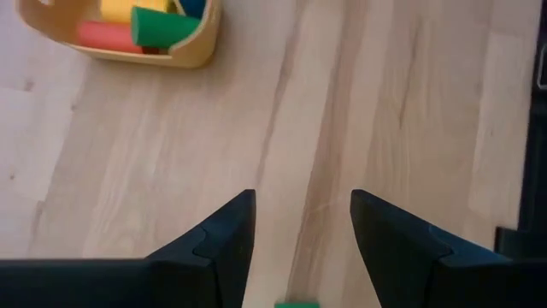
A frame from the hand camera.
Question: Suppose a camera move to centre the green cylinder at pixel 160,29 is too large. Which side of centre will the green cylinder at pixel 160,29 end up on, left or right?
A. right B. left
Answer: A

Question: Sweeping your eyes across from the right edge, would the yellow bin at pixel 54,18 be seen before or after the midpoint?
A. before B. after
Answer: B

